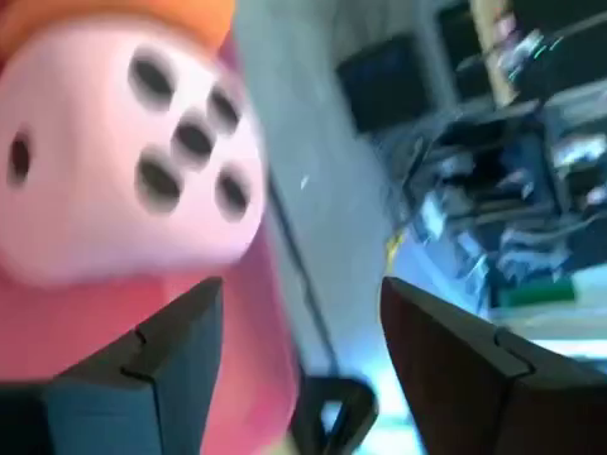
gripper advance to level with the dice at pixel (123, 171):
0.034 meters
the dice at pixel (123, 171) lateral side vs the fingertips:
left
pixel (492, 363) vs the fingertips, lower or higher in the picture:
lower
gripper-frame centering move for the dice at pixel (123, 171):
left 0.057 meters and up 0.026 meters
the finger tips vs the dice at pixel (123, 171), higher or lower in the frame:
lower
